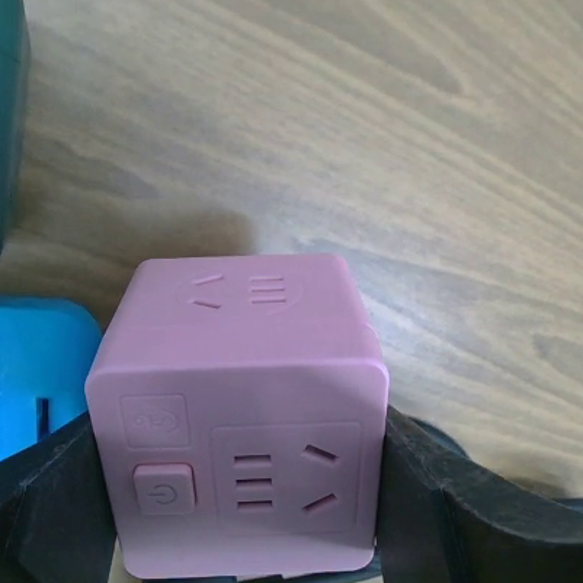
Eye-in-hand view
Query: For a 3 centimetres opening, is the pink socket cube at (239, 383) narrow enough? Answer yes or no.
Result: no
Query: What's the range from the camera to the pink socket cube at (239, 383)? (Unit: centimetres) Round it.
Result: It's roughly 11 centimetres from the lens.
